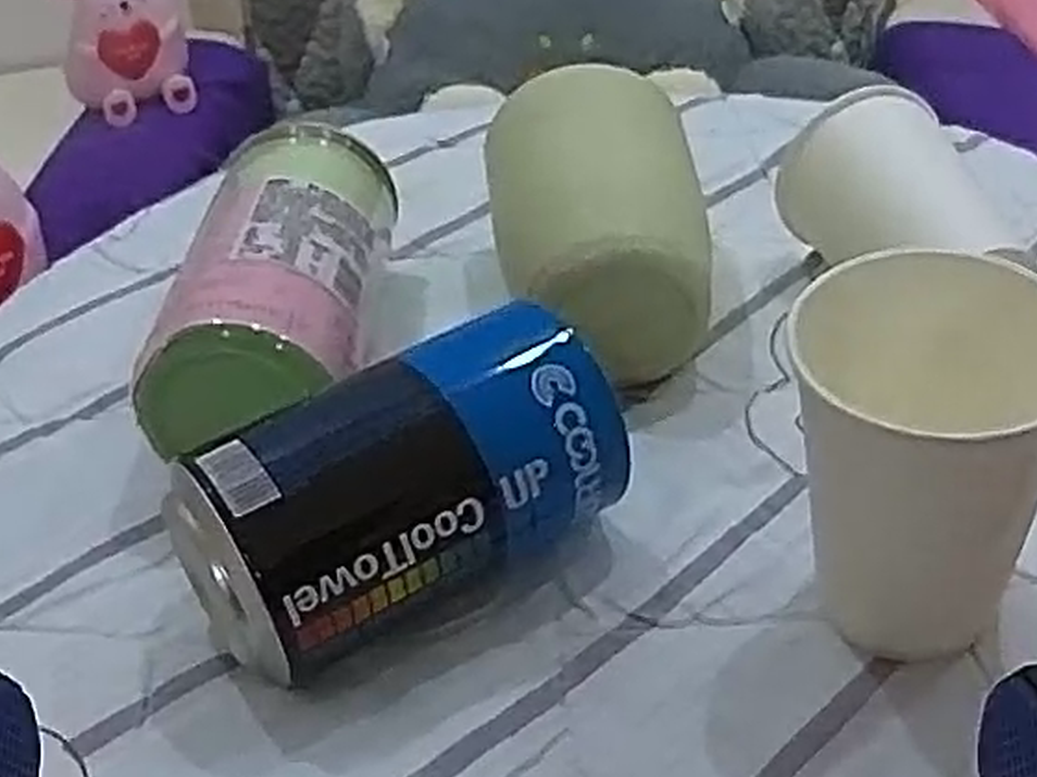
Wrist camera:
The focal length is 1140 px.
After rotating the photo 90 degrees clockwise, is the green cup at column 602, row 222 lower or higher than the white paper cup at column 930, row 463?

Higher

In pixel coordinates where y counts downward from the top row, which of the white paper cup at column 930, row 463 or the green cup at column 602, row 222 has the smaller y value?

The green cup

